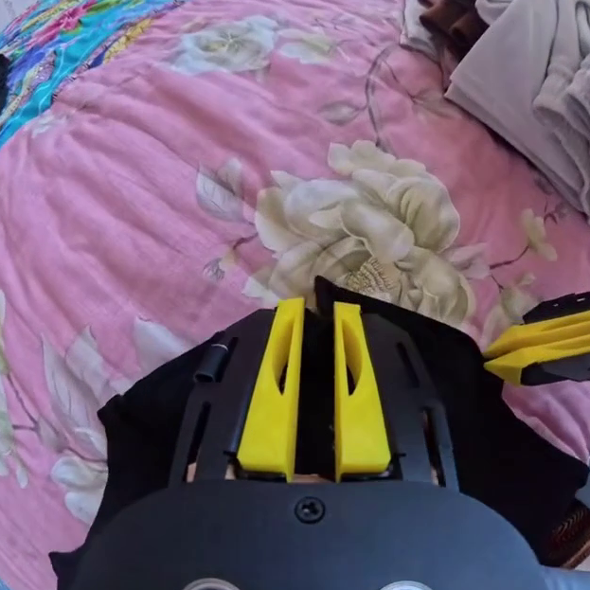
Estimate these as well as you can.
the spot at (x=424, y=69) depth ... 9.6 inches.
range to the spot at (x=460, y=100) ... 8.9 inches.
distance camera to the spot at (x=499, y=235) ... 8.3 inches.
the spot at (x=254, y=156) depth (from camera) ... 7.9 inches.
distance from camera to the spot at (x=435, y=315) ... 7.8 inches.
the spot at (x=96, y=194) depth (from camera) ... 7.1 inches.
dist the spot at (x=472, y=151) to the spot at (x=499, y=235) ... 4.0 inches.
